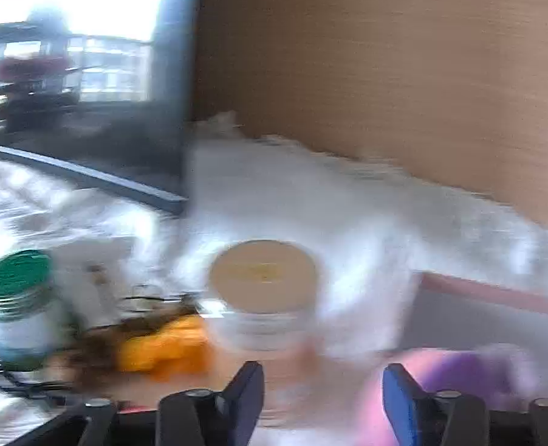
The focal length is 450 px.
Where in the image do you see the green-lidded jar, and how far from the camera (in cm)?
[18,306], 28.6 cm

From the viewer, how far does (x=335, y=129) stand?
0.424 m

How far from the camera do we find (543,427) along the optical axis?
6.8 cm

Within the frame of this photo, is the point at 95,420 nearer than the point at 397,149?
Yes

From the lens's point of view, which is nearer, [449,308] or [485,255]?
[449,308]

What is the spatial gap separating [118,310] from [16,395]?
124 millimetres

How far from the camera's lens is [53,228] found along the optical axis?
46.0cm

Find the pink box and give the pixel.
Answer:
(547, 312)

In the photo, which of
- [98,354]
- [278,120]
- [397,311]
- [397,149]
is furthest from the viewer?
[278,120]

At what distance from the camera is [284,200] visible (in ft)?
1.333

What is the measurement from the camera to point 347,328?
34.8 cm

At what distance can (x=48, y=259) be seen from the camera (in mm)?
322

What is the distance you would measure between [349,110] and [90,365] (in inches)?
12.15

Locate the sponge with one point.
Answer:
[443,379]

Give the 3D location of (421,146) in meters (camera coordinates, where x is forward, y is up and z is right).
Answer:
(0.386, 0.070, 0.130)

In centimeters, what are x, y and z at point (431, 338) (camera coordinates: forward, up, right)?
(33.1, -8.9, 12.3)

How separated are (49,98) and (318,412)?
0.422 m

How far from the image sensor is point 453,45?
0.335 metres

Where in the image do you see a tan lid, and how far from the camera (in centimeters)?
[264,294], 24.7 centimeters

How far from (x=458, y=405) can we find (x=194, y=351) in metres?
0.237

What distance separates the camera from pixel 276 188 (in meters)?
0.413
